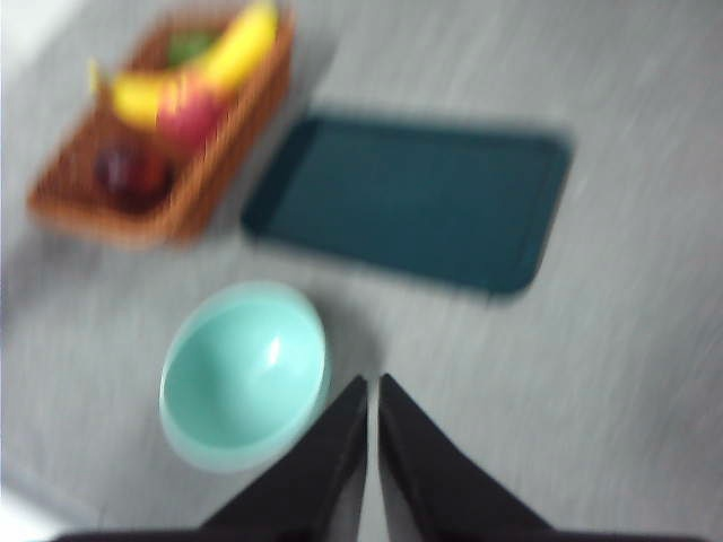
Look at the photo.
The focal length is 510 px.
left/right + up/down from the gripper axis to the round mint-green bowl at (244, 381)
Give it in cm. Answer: Left 9.8 centimetres and down 15.1 centimetres
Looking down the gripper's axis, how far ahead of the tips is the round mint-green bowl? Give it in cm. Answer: 23.2 centimetres
